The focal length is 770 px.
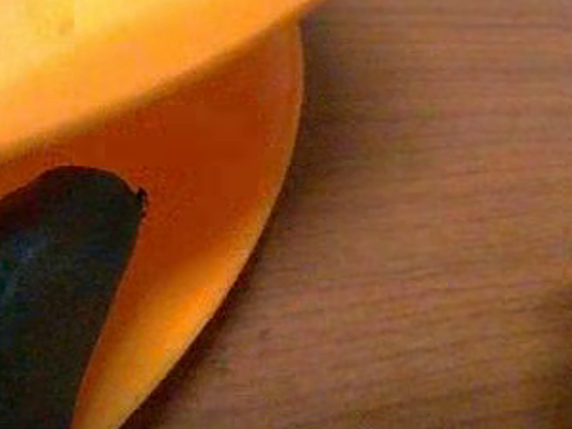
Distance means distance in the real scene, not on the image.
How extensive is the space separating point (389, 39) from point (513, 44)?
0.111ft

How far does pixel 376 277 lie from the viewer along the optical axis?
0.135 metres

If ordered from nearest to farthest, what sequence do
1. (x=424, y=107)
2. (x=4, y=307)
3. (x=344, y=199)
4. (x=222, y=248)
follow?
1. (x=4, y=307)
2. (x=222, y=248)
3. (x=344, y=199)
4. (x=424, y=107)

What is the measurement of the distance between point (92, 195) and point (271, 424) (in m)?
0.046

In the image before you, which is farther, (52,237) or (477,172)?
(477,172)

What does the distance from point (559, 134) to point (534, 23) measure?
0.154 ft

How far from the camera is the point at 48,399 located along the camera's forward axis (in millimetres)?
76

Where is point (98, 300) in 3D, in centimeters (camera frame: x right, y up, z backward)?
(-2.1, -0.9, -8.7)

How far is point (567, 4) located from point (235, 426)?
158 millimetres

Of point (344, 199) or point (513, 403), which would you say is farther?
point (344, 199)

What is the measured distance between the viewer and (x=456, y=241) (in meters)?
0.143

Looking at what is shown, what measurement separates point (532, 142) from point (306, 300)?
0.069m

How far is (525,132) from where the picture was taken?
6.59 inches

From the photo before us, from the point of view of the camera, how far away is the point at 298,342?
0.125 metres

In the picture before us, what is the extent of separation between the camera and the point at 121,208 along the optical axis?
92mm

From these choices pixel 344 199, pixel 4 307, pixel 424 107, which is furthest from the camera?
pixel 424 107

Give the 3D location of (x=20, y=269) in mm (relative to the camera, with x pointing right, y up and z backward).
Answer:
(-25, -5, -73)

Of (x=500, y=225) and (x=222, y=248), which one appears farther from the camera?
(x=500, y=225)

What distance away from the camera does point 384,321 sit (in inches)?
5.10

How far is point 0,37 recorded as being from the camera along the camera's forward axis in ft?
0.509

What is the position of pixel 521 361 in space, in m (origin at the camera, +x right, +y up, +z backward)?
(0.038, -0.024, -0.127)

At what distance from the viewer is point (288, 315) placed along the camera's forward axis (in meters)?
0.128

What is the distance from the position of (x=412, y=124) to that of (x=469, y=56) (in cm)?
3.4
